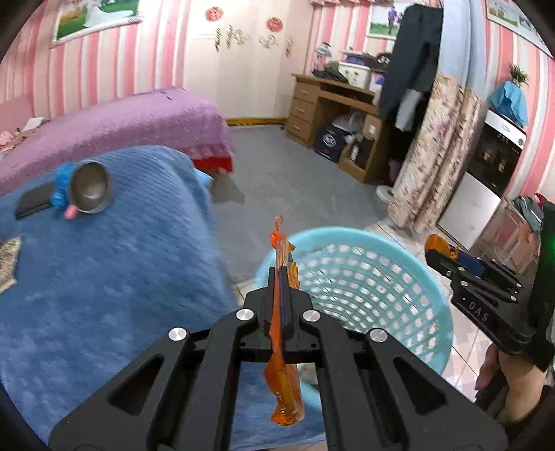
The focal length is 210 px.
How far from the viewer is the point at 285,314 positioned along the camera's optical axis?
82 millimetres

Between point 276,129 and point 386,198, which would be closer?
point 386,198

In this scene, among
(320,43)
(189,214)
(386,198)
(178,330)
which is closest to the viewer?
(178,330)

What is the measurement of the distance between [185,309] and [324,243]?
7.83 inches

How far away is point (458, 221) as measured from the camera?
1.139 metres

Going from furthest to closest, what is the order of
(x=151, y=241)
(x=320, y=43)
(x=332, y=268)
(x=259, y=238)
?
1. (x=320, y=43)
2. (x=259, y=238)
3. (x=332, y=268)
4. (x=151, y=241)

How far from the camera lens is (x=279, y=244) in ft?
0.523

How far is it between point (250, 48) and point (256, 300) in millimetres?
2680

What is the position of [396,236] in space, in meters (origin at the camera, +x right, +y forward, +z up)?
(0.712, 1.142, -0.091)

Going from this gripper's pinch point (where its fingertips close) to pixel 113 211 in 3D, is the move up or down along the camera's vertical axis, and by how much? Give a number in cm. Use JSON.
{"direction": "up", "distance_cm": 4.8}

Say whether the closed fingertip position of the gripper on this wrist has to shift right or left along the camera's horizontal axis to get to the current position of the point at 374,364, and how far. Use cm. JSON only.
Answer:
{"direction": "right", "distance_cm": 3.2}

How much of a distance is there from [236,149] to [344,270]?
1.703 metres

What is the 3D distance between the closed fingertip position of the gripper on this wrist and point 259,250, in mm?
805

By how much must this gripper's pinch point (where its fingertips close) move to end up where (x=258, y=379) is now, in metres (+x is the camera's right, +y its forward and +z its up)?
(-0.015, 0.009, -0.094)

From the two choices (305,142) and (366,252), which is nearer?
(366,252)

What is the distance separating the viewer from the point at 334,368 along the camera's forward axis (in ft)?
0.166

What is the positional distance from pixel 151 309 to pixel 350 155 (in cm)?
184.9

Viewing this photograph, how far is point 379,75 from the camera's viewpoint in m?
1.429

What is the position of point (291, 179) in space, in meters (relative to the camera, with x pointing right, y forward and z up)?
(0.100, 1.476, 0.288)

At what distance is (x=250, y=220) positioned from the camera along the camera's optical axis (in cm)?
107.4

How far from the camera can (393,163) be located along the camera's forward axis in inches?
60.20

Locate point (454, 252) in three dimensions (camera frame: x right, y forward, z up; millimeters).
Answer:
(183, 164, -32)

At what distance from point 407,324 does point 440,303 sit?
0.069 m

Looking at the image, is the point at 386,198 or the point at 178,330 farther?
the point at 386,198

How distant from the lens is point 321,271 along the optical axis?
0.320 metres

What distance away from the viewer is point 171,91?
63.52 inches

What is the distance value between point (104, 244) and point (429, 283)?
43.3cm
